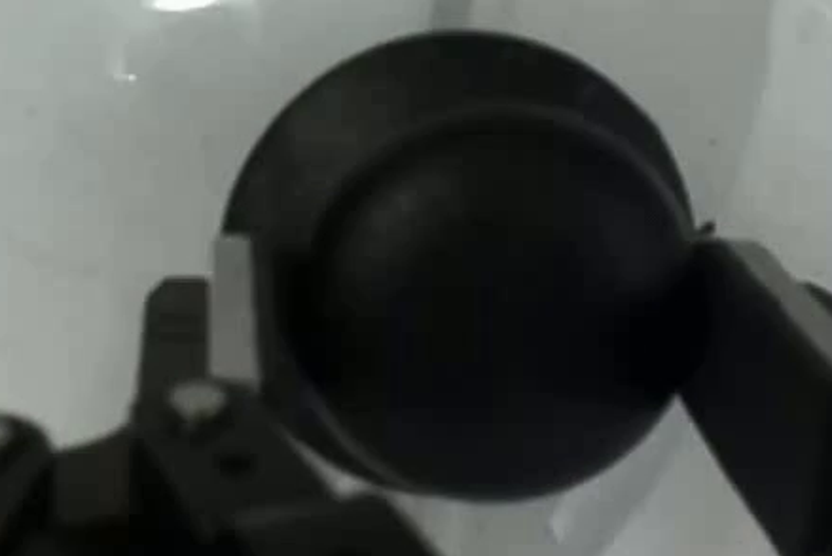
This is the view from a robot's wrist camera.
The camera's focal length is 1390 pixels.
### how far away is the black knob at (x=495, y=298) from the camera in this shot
Around 14.8 centimeters.

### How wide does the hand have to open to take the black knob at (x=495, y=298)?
That'd be about 4.8 centimeters.

